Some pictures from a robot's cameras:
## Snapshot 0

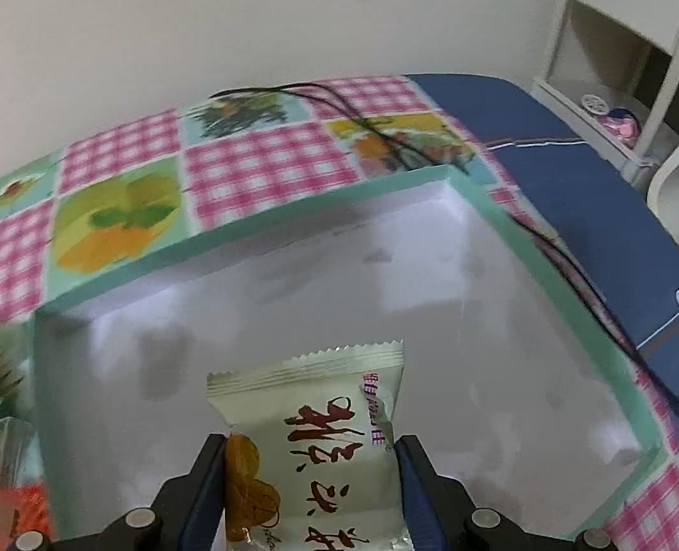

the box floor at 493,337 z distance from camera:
219 millimetres
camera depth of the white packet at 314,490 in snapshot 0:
91 millimetres
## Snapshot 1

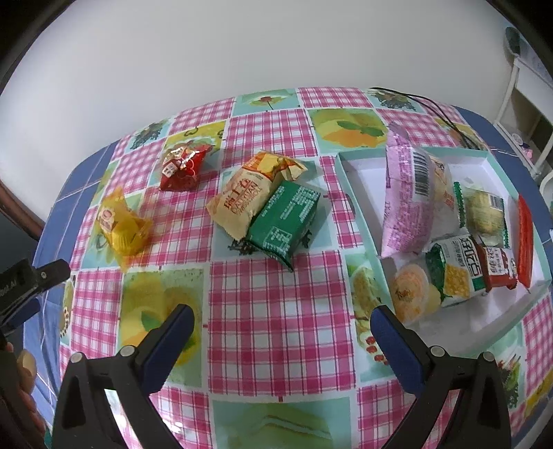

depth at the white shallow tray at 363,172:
228 millimetres
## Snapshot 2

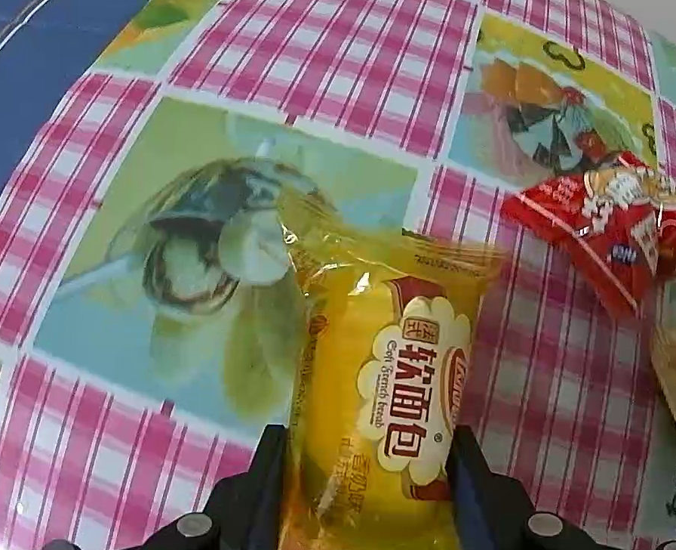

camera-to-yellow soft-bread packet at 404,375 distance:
95 millimetres
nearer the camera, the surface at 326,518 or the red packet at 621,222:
The surface at 326,518
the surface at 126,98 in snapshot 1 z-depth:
299 millimetres
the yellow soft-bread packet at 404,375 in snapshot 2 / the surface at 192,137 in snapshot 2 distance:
136 millimetres
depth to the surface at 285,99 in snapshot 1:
318 millimetres
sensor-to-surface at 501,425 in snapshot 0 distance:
185 millimetres
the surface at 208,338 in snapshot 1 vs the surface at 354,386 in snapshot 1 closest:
The surface at 354,386 in snapshot 1
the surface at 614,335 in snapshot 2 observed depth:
171 millimetres
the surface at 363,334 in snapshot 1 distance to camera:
157 millimetres
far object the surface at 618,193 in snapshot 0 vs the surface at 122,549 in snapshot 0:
The surface at 618,193 in snapshot 0
